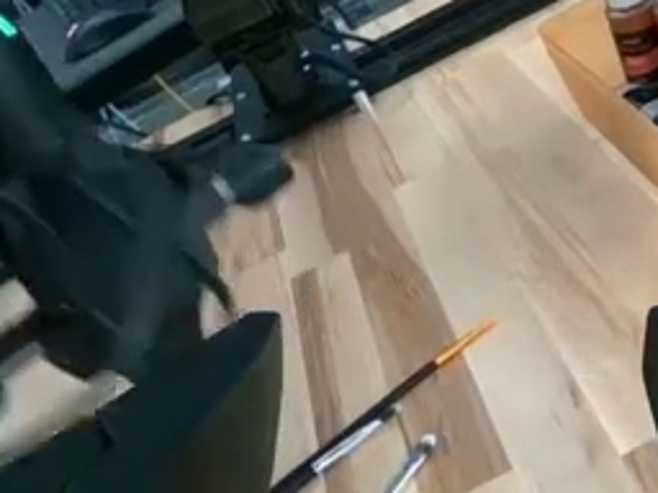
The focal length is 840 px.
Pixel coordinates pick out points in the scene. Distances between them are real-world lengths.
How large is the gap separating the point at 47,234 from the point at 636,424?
9.95 inches

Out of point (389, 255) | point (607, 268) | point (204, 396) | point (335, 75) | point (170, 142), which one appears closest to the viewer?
point (204, 396)

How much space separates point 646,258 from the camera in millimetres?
429

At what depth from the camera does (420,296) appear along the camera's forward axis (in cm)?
49.5

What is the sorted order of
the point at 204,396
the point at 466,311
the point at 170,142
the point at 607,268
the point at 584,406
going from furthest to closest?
1. the point at 170,142
2. the point at 466,311
3. the point at 607,268
4. the point at 584,406
5. the point at 204,396

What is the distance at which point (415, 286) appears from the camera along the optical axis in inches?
19.81

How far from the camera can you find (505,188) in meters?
0.538

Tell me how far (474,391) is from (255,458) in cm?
33.7

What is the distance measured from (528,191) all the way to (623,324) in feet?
0.471

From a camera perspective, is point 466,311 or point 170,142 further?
point 170,142

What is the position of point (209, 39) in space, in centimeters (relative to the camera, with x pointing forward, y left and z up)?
(68.1, 9.6, 17.0)

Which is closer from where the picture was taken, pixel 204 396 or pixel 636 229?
pixel 204 396

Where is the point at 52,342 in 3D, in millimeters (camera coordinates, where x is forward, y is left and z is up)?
(332, 105, -36)

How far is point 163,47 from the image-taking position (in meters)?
1.077

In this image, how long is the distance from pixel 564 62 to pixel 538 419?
9.41 inches

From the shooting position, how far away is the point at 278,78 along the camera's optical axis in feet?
2.420

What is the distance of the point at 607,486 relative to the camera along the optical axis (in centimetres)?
34.0

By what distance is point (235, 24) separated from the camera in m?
0.676

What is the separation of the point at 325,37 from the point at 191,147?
0.166m

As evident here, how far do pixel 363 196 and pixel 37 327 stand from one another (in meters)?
0.324

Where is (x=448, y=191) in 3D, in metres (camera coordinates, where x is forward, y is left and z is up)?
(0.567, -0.083, 0.038)

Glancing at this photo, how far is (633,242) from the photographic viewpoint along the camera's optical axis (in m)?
0.442

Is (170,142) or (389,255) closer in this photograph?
(389,255)
